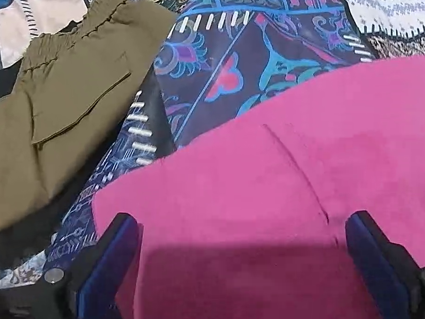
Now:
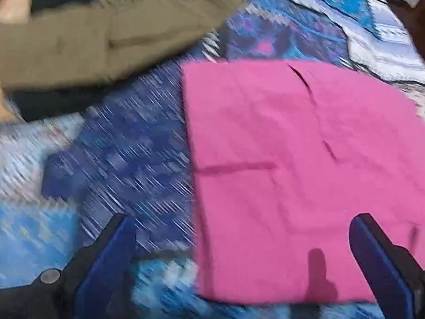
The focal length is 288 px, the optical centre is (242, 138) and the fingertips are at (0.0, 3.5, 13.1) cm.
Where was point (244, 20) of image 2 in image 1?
[176, 48]
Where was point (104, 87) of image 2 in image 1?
[48, 207]
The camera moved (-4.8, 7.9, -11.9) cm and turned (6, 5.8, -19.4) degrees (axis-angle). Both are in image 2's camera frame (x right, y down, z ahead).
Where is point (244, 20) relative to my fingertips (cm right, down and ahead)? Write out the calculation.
Same point in image 1: (176, 48)
Lens distortion: small
With the camera's turn undone = (176, 48) rotated by (-6, -5.8, 19.4) degrees = (176, 57)
Parallax in x = 176 - 244 = -68 px
Pixels from centre = 176 - 242 = -66 px
Depth = (focal length · move right - pixels from centre · move ahead) / parallax = (288 · (-4.8) - (-66) · (-11.9)) / (-68) = (-1382.4 - 785.4) / (-68) = -2167.8 / (-68) = 31.9 cm
Right of the camera ≈ 0.3 cm
Down from the camera ≈ -13.9 cm
From the fingertips = (right, down, depth) - fingertips = (0.3, -13.9, 31.9) - (0.0, 3.5, 13.1) = (0.3, -17.4, 18.8) cm
Between the fingers? no
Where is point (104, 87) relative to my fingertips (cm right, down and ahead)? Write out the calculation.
Same point in image 1: (48, 207)
Lens distortion: too large to triangulate
Depth by eye ≈ 30.3 cm
Right of the camera ≈ -16.0 cm
Down from the camera ≈ -6.0 cm
From the fingertips = (right, down, depth) - fingertips = (-16.0, -6.0, 30.3) - (0.0, 3.5, 13.1) = (-16.0, -9.5, 17.2) cm
Between the fingers? no
